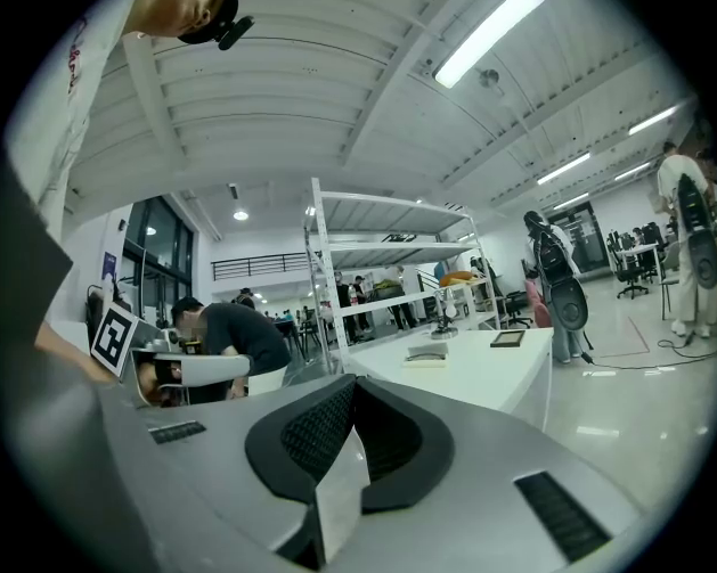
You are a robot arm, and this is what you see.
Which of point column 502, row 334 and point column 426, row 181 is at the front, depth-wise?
point column 502, row 334
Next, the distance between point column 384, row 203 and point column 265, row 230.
6.48 m
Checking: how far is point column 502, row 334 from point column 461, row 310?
1.33 m
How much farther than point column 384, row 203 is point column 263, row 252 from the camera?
4.72 m
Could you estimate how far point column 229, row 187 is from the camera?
3.66 m
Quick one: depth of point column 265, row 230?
6.24 m
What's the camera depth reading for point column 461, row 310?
1.78 m
